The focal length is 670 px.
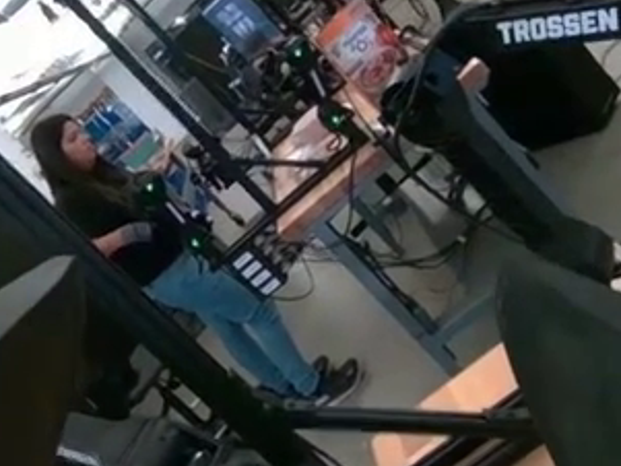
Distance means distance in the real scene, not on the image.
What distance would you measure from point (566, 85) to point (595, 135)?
0.828 feet

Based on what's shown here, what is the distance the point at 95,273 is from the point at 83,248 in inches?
1.26

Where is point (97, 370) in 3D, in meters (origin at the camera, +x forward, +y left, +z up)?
(2.889, 0.929, -0.597)

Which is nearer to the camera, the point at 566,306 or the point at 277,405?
the point at 566,306

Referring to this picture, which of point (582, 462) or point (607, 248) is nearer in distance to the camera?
point (582, 462)

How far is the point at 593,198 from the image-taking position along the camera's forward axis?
8.443 ft

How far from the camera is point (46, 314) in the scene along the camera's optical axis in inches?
3.40

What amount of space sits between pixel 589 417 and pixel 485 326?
7.391 ft

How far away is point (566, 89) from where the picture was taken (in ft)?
9.176

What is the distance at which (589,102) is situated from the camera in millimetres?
2821

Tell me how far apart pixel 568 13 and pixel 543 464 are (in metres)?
0.480

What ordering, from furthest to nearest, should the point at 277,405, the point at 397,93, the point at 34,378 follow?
the point at 277,405 > the point at 397,93 > the point at 34,378

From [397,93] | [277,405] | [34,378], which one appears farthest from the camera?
[277,405]

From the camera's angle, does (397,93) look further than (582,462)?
Yes

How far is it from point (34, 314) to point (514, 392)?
828 mm

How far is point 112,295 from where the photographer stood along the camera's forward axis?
27.18 inches

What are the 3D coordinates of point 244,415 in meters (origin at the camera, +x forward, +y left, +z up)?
(0.745, 0.074, -0.198)

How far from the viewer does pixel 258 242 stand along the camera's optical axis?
7.050 ft

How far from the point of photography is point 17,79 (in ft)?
13.856

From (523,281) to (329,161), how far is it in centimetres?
200.2

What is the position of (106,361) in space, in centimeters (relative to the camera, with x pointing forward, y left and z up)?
(293.8, 90.8, -57.0)

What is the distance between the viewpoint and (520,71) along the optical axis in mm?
2838

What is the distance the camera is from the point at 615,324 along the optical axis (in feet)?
0.270
